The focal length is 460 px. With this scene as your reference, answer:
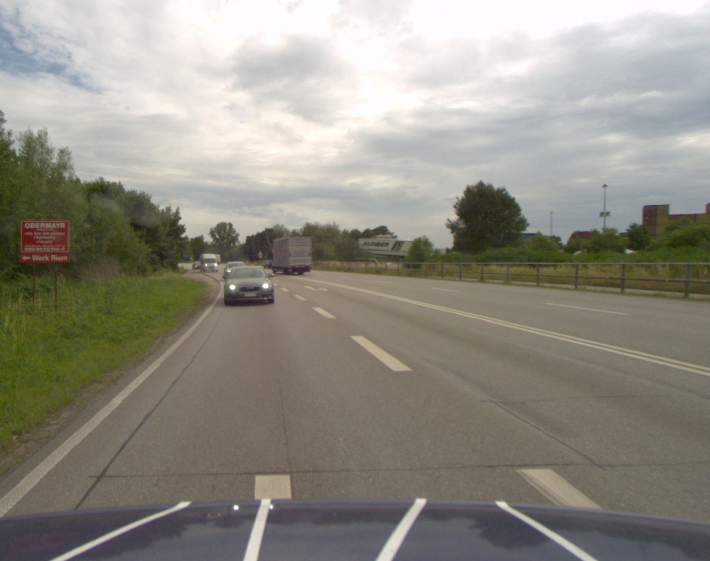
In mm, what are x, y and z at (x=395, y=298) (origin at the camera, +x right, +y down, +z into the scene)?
(1395, 716, 18935)

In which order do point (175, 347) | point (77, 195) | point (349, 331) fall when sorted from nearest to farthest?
point (175, 347) < point (349, 331) < point (77, 195)

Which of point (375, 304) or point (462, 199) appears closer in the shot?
point (375, 304)

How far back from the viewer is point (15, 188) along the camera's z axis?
43.0ft

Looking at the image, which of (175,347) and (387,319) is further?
(387,319)

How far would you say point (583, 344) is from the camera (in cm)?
930

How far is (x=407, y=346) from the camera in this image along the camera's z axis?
8.92 metres

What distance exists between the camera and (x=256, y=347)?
8.82m

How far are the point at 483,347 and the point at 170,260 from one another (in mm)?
53939

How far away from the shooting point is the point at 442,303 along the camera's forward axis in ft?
55.9

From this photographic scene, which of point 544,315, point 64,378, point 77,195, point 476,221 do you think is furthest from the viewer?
point 476,221

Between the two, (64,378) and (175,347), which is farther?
(175,347)

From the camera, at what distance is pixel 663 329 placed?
11106mm

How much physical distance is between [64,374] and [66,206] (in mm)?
14957

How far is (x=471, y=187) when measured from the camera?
7297 centimetres

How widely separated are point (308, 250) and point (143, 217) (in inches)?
652

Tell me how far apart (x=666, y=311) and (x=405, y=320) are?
7070mm

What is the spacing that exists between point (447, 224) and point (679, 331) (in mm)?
64683

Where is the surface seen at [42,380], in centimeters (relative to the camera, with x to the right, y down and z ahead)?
(-438, 141, 572)

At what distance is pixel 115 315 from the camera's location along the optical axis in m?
11.5

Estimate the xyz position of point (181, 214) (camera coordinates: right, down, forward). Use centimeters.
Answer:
(-2422, -909, 5960)

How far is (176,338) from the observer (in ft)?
32.7

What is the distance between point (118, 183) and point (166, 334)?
37.0m
